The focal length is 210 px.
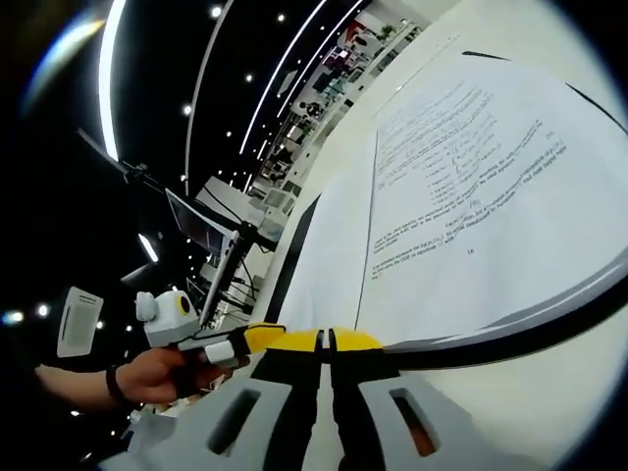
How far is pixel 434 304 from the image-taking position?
78 millimetres

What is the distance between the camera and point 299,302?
0.763 feet

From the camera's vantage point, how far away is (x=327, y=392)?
0.119 meters

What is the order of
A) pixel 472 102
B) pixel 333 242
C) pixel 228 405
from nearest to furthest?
pixel 228 405 < pixel 472 102 < pixel 333 242

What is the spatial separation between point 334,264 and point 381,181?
0.305 feet

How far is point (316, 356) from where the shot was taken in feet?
0.263

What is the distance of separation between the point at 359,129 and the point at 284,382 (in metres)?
0.500

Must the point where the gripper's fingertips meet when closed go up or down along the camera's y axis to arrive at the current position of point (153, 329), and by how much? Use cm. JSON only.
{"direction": "down", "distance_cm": 4.4}

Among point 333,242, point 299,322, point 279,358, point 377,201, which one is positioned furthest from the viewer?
point 333,242

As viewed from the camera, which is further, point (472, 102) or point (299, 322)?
point (299, 322)

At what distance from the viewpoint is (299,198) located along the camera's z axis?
72.9 cm

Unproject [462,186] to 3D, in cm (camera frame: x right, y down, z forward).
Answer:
(7.6, -2.9, 9.1)

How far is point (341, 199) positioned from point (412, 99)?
6.89 inches

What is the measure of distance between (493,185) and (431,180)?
0.051m

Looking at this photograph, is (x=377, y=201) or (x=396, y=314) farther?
(x=377, y=201)

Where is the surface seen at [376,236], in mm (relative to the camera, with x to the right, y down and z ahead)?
(41, -3, 153)

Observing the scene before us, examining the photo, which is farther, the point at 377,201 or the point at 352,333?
the point at 377,201

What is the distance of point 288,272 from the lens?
0.360 metres

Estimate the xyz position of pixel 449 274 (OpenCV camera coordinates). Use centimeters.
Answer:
(5.6, 1.5, 7.8)

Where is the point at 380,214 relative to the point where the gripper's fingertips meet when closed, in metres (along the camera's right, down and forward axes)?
(0.043, -0.083, 0.036)

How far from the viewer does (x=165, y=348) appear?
0.567ft

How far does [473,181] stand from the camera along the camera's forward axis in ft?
0.276

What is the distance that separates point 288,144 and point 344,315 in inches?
225.99

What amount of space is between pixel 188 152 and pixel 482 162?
4087mm

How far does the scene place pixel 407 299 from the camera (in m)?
0.094

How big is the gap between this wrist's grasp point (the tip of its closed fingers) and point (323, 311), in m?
0.046

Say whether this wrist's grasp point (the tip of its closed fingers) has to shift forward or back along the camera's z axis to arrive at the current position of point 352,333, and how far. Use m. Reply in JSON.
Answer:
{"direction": "back", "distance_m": 0.025}
